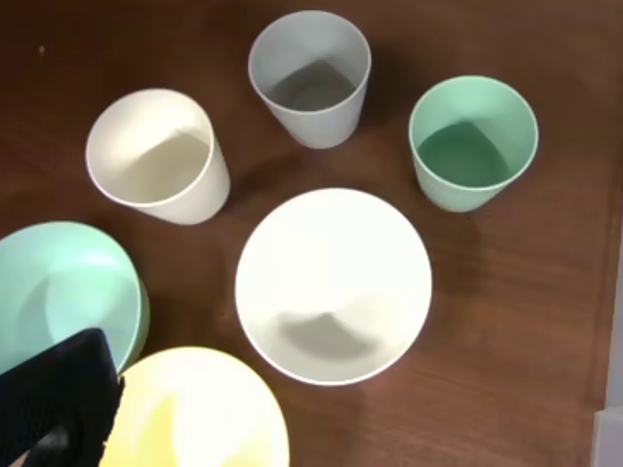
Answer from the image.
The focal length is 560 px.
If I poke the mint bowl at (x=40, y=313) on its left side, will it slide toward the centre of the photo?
yes

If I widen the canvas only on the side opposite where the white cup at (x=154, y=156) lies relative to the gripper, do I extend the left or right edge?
right

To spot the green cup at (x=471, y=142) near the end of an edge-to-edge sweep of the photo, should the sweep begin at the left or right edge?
left

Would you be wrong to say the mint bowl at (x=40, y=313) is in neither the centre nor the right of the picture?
no

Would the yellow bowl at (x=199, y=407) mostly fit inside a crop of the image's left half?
yes

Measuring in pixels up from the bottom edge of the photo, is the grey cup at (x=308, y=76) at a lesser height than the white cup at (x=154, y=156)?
no

